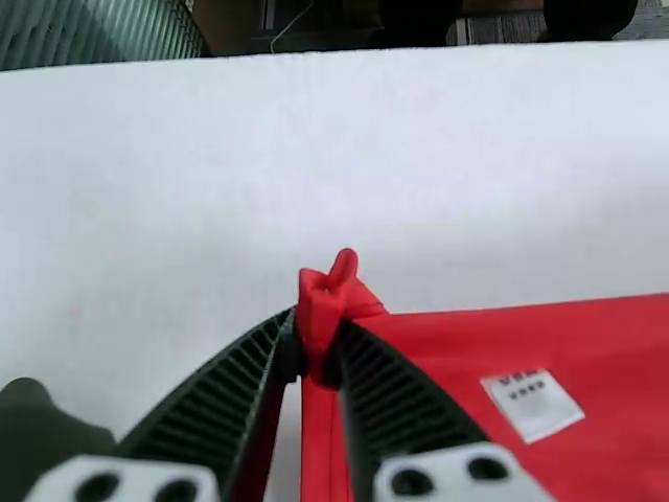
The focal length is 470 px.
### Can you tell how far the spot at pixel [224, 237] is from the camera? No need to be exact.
26 cm, roughly.

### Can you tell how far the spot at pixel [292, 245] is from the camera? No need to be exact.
26 cm, roughly.

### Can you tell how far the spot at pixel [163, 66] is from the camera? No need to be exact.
31 cm, roughly.

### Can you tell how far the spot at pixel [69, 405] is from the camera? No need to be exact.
24 cm, roughly.

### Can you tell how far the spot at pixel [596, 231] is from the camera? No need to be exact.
24 cm, roughly.

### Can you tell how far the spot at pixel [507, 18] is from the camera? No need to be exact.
123 cm, roughly.

